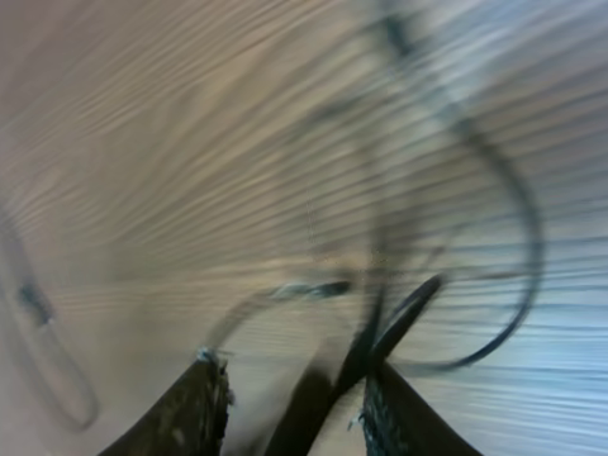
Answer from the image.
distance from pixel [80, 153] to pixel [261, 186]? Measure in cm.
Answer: 19.6 cm
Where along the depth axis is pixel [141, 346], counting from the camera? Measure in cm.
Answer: 40.4 cm
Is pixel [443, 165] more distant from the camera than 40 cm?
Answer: No
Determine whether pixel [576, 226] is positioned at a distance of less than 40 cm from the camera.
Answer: Yes
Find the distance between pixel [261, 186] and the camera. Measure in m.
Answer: 0.255 m
